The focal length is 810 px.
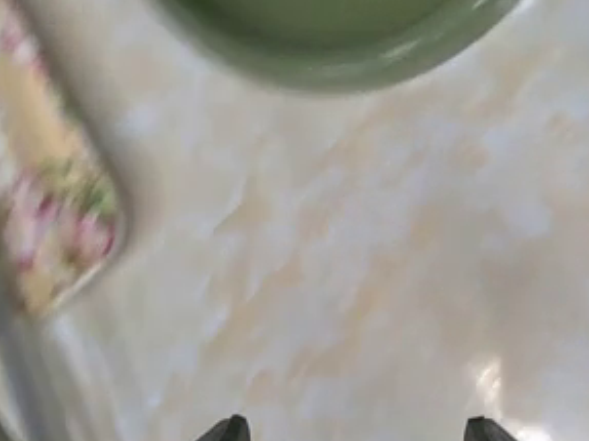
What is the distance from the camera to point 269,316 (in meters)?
0.29

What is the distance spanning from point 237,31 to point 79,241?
10.3 centimetres

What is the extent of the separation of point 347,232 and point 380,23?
0.07m

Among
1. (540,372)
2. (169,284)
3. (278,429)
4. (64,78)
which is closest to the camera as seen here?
(540,372)

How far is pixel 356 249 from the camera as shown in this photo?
0.917ft

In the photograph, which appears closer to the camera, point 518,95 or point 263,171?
point 518,95

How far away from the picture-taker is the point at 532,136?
25.7cm

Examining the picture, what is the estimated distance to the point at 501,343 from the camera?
257 millimetres

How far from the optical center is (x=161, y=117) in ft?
1.03

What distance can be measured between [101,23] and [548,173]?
180 millimetres

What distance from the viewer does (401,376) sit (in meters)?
0.27

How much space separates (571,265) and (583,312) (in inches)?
0.61

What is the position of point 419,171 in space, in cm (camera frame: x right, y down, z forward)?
(4.2, -1.6, 27.2)

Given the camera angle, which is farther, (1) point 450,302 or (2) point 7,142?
(2) point 7,142

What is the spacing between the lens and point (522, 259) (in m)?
0.26

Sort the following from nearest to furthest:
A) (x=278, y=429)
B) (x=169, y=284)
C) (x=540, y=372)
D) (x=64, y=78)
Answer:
(x=540, y=372), (x=278, y=429), (x=169, y=284), (x=64, y=78)

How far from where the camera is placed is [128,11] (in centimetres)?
32.2

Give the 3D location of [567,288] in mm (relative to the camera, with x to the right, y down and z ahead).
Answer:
(87, 21, 249)

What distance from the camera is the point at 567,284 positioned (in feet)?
0.82

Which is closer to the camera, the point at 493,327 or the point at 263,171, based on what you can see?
the point at 493,327

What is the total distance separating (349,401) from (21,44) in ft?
0.63

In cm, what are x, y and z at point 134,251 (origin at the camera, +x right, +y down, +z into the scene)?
(-6.1, 1.3, 31.7)

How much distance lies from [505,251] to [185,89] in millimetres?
133
